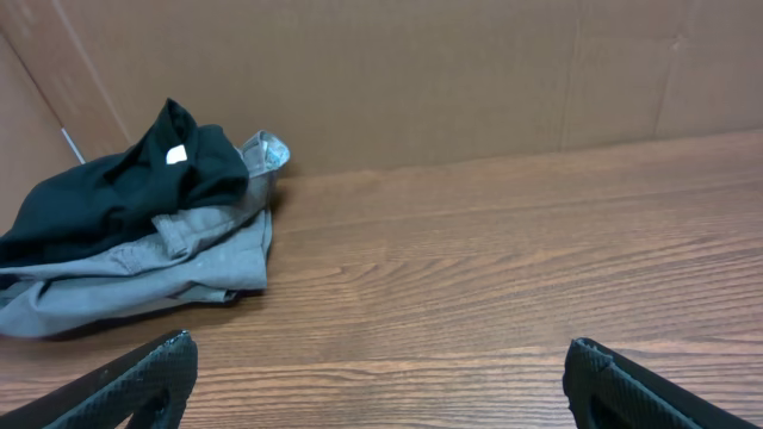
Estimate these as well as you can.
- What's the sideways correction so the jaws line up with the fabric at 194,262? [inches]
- left 7 inches
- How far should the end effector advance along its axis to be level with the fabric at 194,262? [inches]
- 9 inches
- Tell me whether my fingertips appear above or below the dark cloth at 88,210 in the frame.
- below
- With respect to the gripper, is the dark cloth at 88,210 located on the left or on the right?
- left
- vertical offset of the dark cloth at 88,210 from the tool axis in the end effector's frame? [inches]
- down 3 inches
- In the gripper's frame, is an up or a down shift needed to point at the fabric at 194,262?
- down
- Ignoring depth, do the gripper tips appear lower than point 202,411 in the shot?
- no
